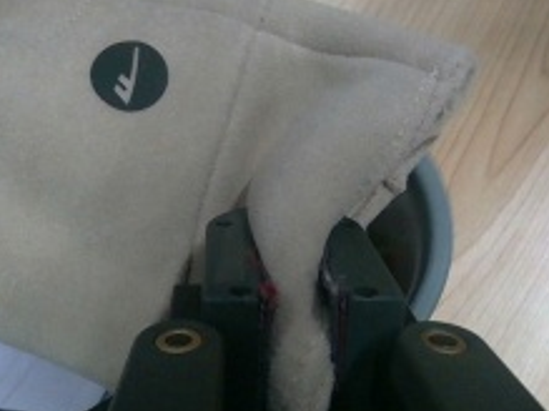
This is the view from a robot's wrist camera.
Operator: Please verify whether the lens is less than 91 millimeters from the surface at (61, 131).
A: No B: Yes
Robot: A: No
Operator: Which is the closer of the two, the surface at (66, 119) or the surface at (171, 372)?
A: the surface at (171, 372) B: the surface at (66, 119)
Robot: A: the surface at (171, 372)
Operator: What distance is there between the surface at (61, 131) and the surface at (374, 174)?
A: 39 millimeters B: 82 millimeters
Robot: B: 82 millimeters
Operator: How far is the surface at (444, 11) from where the picture was taken?
A: 54 millimeters B: 115 millimeters C: 245 millimeters
Robot: C: 245 millimeters
Operator: farther from camera: the surface at (374, 174) than the surface at (96, 184)?
A: No B: Yes
Robot: A: No
Operator: How far is the surface at (186, 156) from where the picture was taken?
A: 70 millimeters B: 273 millimeters C: 139 millimeters
Robot: C: 139 millimeters
